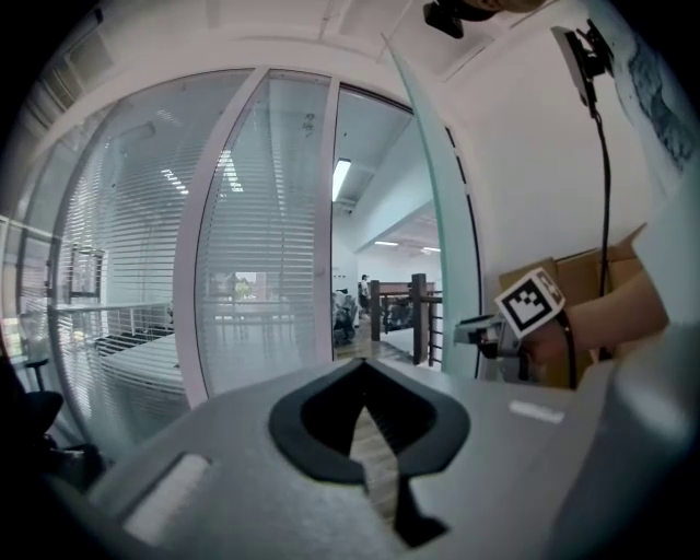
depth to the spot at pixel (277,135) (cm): 47.7
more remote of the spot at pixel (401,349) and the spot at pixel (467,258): spot at pixel (401,349)
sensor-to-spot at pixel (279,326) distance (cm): 45.7
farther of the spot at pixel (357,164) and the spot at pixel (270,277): spot at pixel (357,164)
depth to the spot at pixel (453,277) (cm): 73.5
